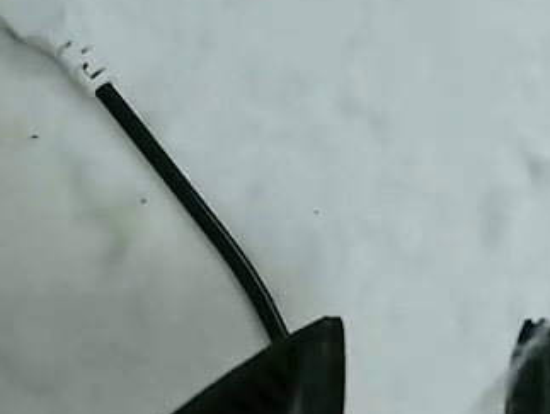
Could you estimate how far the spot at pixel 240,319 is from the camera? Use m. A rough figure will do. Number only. 0.21
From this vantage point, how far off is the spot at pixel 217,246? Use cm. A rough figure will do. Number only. 22
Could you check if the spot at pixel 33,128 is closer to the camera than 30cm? Yes
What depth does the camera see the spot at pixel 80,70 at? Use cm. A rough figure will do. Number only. 23
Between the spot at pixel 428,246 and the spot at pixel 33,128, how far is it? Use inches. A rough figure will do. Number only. 5
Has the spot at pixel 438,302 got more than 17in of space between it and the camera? No
